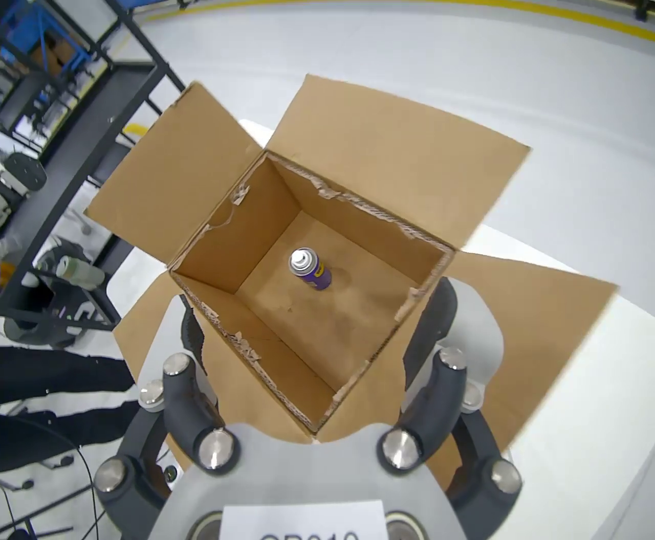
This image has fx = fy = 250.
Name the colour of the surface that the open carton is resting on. White
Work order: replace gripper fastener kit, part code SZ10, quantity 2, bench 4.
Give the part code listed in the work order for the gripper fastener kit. The part code listed is SZ10.
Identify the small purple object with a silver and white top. A small can
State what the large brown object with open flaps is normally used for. It is normally used for storing or shipping goods.
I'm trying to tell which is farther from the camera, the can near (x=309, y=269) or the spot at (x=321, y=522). Looks like the can near (x=309, y=269).
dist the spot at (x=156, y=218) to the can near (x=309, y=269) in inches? roughly 8.6 inches
